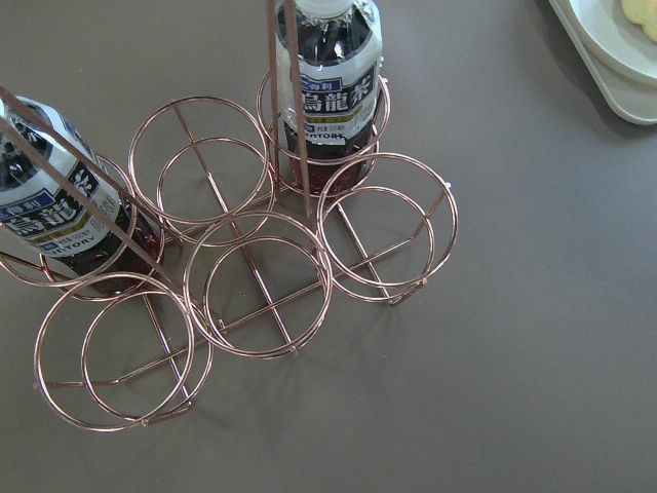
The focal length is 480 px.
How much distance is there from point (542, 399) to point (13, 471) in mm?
405

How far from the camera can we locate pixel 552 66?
1.508 feet

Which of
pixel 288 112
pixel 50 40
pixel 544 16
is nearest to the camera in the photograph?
pixel 288 112

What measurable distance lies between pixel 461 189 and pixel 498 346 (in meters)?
0.14

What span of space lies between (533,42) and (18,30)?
0.49 m

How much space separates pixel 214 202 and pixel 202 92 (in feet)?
0.35

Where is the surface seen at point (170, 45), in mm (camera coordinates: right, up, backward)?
(-148, 191, -447)

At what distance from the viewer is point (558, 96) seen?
451 mm

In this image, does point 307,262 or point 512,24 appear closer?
point 307,262

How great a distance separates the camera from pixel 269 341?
0.38 m

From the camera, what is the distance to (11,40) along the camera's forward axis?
44.1 centimetres

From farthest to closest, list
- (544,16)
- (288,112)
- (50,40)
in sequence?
(544,16), (50,40), (288,112)

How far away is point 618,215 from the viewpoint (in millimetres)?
422

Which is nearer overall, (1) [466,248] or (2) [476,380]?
(2) [476,380]

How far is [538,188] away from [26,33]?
0.49 metres

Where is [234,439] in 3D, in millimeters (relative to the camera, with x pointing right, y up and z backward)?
(-71, -144, -361)

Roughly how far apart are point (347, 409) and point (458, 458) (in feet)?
0.30

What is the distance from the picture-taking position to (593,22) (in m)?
0.47

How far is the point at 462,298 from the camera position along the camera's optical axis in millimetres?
397

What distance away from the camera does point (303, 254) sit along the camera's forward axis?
0.40 metres

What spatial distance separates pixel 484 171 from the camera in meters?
0.43

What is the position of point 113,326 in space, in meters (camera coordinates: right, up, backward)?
(-0.171, -0.061, -0.379)
